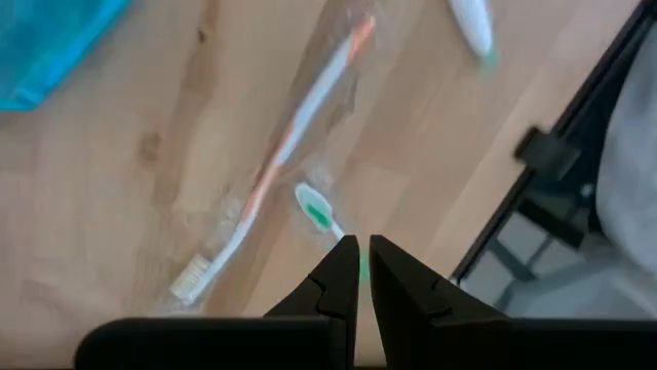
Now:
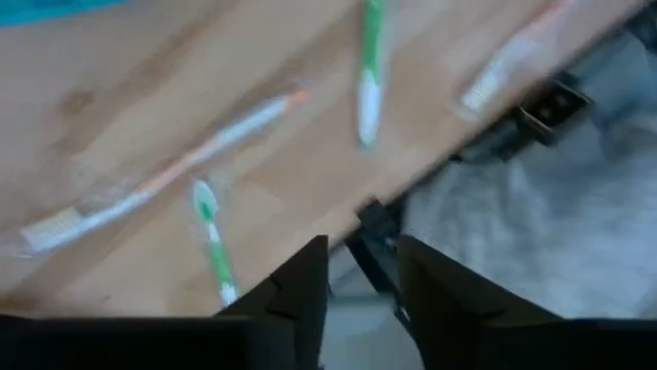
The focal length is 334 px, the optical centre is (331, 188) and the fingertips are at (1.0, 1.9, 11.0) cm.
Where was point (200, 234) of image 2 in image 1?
[328, 242]
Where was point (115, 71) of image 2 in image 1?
[164, 95]
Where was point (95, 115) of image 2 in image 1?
[172, 153]
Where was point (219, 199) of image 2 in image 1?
[328, 197]
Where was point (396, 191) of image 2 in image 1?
[566, 105]
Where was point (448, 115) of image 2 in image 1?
out of view
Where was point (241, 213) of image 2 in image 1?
[362, 204]
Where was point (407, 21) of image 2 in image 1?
out of view
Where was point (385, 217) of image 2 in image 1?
[564, 147]
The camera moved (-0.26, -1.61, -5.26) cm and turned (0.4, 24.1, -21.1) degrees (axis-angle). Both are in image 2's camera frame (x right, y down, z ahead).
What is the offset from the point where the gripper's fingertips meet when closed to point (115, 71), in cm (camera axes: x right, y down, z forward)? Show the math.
In image 1: (164, 95)
Lens distortion: small
Without the rotation = (164, 95) rotated by (-0.4, -24.1, 21.1) degrees = (2, -40)
Shift in x = 2 - 115 = -113 px
Pixels from centre = 2 - 331 = -329 px
Depth = (focal length × move right - pixels from centre × move ahead) / shift = (334 × (-0.26) - (-329) × (-5.26)) / (-113) = (-86.84 - 1730.54) / (-113) = -1817.38 / (-113) = 16.1 cm
Right of the camera = (x - centre x) × depth / focal length = (115 - 331) × 16.1 / 334 = -10.4 cm
Down from the camera = (y - centre y) × depth / focal length = (71 - 188) × 16.1 / 334 = -5.6 cm
From the fingertips = (right, down, depth) - fingertips = (-10.4, -5.6, 16.1) - (1.0, 1.9, 11.0) = (-11.4, -7.5, 5.1) cm
Is that point where the fingertips would close? no
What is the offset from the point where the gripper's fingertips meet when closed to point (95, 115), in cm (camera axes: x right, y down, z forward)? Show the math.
In image 1: (172, 153)
Lens distortion: small
Without the rotation = (172, 153) rotated by (-0.4, -24.1, 21.1) degrees = (-19, 36)
Shift in x = -19 - 95 = -114 px
Pixels from centre = -19 - 331 = -350 px
Depth = (focal length × move right - pixels from centre × move ahead) / shift = (334 × (-0.26) - (-350) × (-5.26)) / (-114) = (-86.84 - 1841) / (-114) = -1927.84 / (-114) = 16.9 cm
Right of the camera ≈ -12.1 cm
Down from the camera ≈ -3.7 cm
From the fingertips = (right, down, depth) - fingertips = (-12.1, -3.7, 16.9) - (1.0, 1.9, 11.0) = (-13.1, -5.6, 5.9) cm
Is that point where the fingertips would close? no
